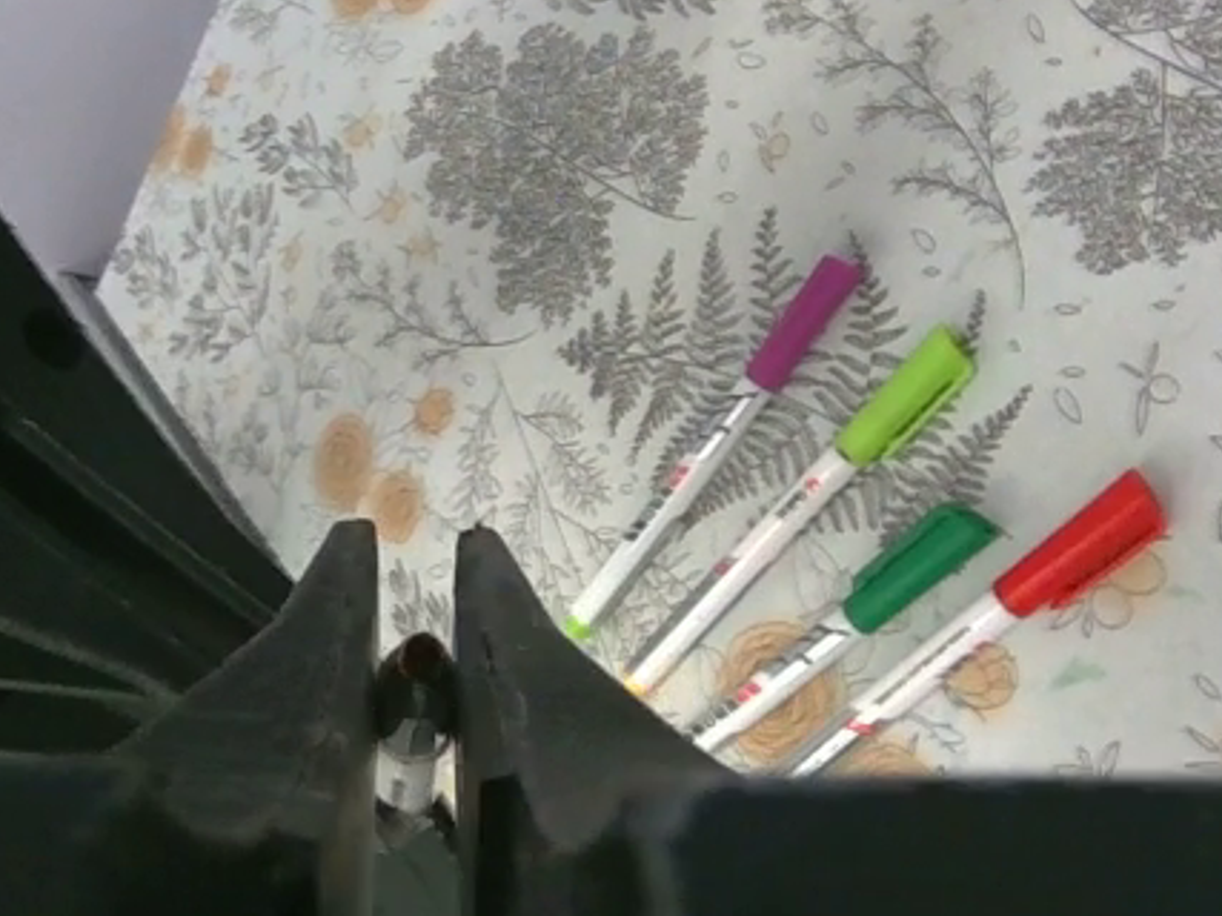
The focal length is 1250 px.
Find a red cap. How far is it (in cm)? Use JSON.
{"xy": [1120, 522], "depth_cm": 27.3}
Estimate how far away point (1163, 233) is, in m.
0.286
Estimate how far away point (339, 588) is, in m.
0.116
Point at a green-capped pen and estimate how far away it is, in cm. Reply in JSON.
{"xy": [951, 530], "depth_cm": 30.2}
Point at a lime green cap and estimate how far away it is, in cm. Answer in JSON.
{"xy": [937, 370], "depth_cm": 31.1}
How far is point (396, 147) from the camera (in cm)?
51.1
